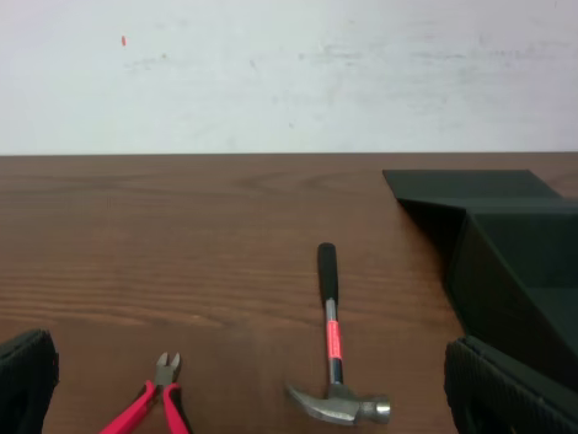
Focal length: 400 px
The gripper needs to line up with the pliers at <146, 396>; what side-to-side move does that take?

2.7 inches left

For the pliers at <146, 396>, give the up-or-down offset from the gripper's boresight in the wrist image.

5.8 inches down

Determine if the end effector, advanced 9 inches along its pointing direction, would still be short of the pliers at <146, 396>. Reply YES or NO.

NO

